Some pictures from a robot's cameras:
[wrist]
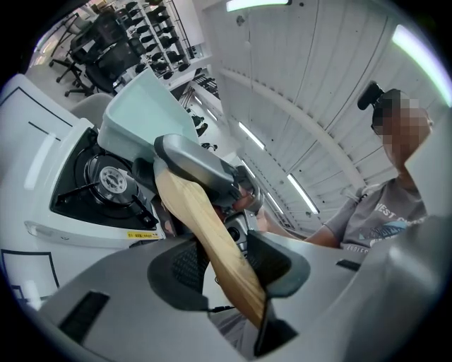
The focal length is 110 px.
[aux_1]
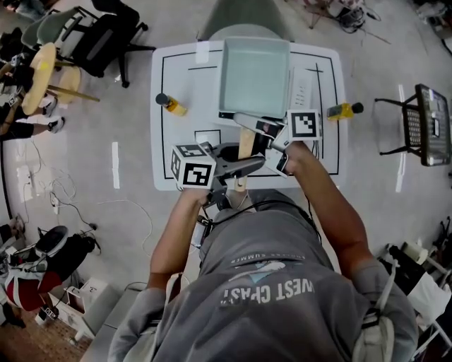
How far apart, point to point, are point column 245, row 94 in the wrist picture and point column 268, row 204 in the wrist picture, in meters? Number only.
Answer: 4.87
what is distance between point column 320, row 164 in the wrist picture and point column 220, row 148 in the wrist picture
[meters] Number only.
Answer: 3.94
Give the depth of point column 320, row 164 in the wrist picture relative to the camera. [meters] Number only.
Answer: 1.82
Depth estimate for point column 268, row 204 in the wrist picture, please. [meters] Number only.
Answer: 5.31
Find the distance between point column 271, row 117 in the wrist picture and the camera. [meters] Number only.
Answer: 2.35
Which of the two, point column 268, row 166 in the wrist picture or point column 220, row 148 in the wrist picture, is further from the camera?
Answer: point column 220, row 148 in the wrist picture
